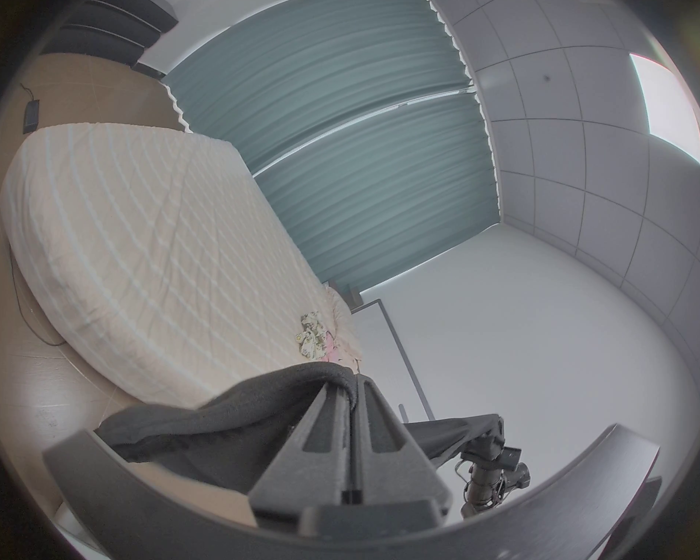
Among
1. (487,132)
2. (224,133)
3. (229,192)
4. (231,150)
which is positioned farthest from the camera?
(487,132)

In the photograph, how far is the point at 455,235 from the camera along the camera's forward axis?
7.456ft

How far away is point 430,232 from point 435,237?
3.88 inches

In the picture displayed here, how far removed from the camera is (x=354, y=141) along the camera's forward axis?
5.126 ft

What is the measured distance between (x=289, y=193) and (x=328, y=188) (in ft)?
1.276

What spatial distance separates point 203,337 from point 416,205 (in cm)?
217.3

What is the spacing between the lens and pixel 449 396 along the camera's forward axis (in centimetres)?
111.0

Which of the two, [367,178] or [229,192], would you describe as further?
[367,178]

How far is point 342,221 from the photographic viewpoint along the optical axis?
77.80 inches

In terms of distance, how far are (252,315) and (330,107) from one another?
1.843 m

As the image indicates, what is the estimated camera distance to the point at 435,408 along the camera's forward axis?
1.089 m

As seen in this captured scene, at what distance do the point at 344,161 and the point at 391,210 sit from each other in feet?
2.361

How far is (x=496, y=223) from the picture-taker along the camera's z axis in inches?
88.98

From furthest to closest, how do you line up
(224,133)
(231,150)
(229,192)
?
(224,133)
(231,150)
(229,192)

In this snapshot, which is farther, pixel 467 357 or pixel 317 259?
pixel 317 259

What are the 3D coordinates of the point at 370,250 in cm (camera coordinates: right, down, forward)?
(24.1, -34.1, 221.8)

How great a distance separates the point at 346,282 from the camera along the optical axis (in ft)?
7.922

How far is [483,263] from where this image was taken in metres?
1.896

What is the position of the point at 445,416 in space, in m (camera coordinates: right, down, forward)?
(0.629, 0.901, 1.020)

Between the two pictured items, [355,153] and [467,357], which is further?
[355,153]

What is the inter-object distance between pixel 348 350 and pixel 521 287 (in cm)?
173.0

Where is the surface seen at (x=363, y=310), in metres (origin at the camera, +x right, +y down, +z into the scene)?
(0.150, 0.342, 2.147)

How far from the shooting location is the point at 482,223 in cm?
222.9
